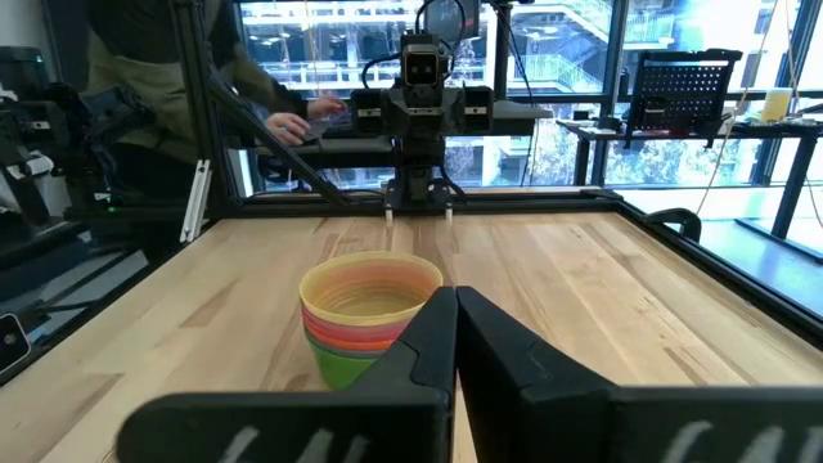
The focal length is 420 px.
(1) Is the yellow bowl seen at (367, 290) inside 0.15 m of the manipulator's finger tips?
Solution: nope
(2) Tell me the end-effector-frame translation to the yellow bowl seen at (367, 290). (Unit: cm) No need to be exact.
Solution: Move the gripper 6 cm to the left, 13 cm down and 24 cm forward.
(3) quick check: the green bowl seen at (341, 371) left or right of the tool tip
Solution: Should be left.
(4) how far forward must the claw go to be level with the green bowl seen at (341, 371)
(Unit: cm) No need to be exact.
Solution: Close to 16 cm.
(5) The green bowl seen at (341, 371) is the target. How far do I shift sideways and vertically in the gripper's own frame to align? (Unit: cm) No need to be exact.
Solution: The sideways and vertical offset from the gripper's axis to the green bowl seen at (341, 371) is 7 cm to the left and 15 cm down.
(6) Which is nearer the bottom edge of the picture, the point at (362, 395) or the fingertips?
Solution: The point at (362, 395) is closer to the bottom edge than the fingertips.
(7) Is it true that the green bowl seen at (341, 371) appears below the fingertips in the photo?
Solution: Yep.
